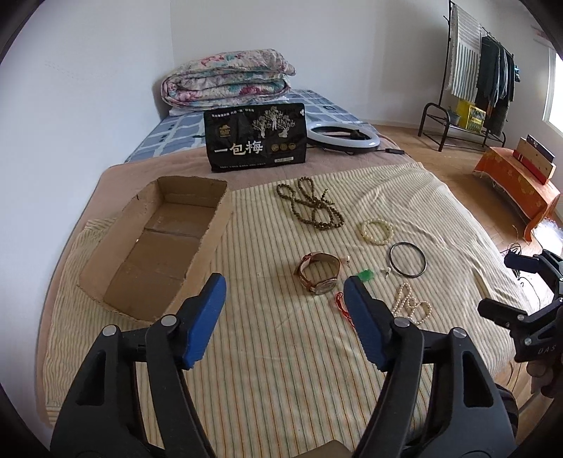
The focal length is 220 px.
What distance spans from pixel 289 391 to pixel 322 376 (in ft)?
0.132

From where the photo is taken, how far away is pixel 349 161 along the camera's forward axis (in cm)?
53.2

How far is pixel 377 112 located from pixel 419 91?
57.7cm

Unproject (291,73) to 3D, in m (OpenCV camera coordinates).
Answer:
(0.049, -0.822, 1.000)

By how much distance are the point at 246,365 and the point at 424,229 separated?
14.69 inches

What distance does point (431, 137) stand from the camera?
5.373 ft

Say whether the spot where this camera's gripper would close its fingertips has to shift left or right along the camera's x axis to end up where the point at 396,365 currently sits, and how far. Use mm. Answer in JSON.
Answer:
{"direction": "right", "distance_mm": 37}

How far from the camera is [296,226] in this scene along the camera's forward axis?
36.0 cm

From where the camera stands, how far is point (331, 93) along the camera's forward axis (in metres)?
1.545

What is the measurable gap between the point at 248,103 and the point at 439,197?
105.0 centimetres

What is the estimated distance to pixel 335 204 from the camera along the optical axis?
15.70 inches

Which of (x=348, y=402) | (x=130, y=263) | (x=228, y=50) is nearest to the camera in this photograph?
(x=348, y=402)

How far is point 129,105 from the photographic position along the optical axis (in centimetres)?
64.0

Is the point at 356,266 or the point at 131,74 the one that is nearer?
the point at 356,266

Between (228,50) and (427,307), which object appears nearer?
(427,307)

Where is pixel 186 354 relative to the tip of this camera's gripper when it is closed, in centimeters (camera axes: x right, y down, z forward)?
(-3.2, 1.0, -7.2)

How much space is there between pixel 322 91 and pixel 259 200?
155.7 cm

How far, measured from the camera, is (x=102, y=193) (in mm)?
446

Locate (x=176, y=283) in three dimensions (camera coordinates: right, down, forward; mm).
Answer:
(-149, 87, 272)

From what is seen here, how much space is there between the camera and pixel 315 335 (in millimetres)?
229

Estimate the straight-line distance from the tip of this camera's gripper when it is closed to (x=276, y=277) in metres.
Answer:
0.164

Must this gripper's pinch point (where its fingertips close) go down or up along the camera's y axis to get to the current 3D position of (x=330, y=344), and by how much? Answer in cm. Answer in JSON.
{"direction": "down", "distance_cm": 10.7}

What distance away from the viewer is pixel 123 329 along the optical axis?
0.700 ft

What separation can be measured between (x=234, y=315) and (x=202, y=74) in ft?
3.766

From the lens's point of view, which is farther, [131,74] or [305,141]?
[131,74]

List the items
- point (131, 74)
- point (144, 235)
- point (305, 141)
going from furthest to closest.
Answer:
1. point (131, 74)
2. point (305, 141)
3. point (144, 235)

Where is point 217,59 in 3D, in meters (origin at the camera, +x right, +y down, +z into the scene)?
(-0.337, -0.847, 0.861)
